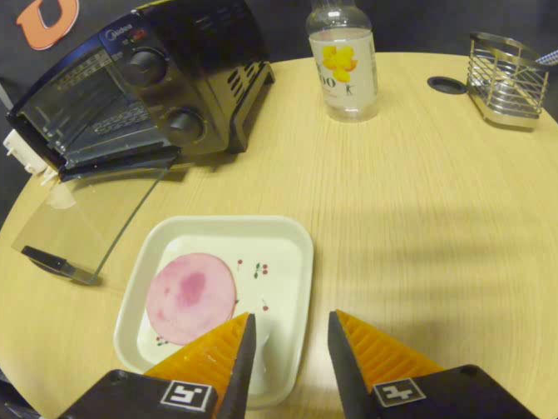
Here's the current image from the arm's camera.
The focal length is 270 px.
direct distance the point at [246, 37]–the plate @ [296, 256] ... 0.31m
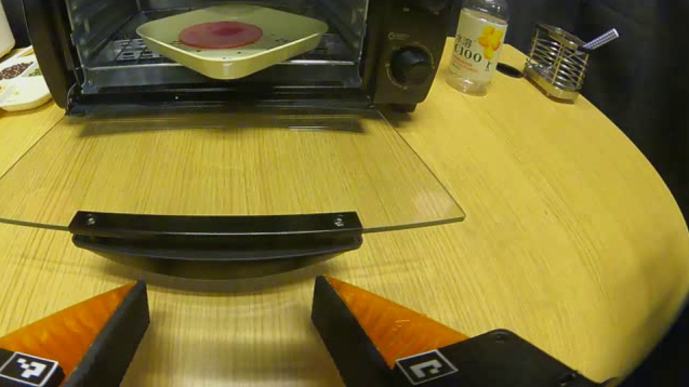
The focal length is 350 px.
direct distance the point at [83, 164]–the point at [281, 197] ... 0.15m
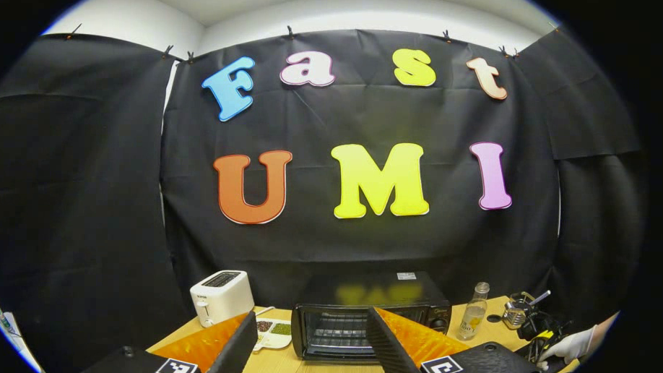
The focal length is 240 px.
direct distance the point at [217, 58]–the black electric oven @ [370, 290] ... 1.23m
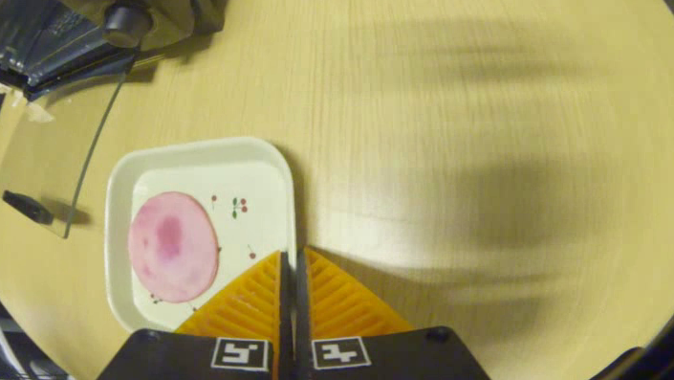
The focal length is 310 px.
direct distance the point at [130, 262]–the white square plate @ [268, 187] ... 0.12m
